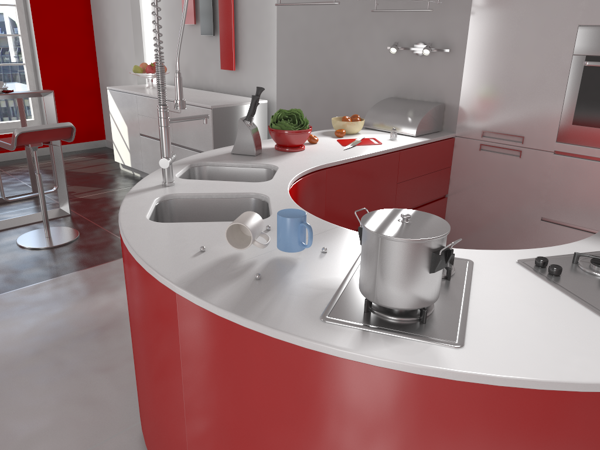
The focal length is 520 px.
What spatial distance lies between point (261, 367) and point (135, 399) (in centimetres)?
128

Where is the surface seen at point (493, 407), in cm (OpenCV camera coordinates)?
(36, 34, 97)

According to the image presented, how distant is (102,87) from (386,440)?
20.9ft

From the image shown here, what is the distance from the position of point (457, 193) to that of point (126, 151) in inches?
139

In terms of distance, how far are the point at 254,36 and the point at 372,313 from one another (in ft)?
13.1

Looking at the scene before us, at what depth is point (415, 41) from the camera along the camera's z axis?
3293 millimetres

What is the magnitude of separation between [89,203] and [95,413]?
2858 millimetres

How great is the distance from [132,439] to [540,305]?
5.09ft

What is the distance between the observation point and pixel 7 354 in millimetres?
2464

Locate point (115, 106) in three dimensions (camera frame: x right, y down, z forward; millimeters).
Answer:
(-1901, -1220, 5343)

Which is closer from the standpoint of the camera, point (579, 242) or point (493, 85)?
point (579, 242)

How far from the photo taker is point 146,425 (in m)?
1.73

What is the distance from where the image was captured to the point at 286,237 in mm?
1394

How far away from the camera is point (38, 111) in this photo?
243 inches

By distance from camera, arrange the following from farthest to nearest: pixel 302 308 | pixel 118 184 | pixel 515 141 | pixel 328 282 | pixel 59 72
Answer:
pixel 59 72, pixel 118 184, pixel 515 141, pixel 328 282, pixel 302 308

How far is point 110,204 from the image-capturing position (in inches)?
179

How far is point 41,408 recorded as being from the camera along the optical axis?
2.12 meters

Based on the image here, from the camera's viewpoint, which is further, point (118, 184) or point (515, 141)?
point (118, 184)

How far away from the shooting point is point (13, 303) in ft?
9.54

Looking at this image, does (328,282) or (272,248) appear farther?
(272,248)

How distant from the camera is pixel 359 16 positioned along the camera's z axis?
11.6 feet

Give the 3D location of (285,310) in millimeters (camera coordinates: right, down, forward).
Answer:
(-32, 191, 1155)

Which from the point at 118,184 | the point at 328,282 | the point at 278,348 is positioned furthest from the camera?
the point at 118,184
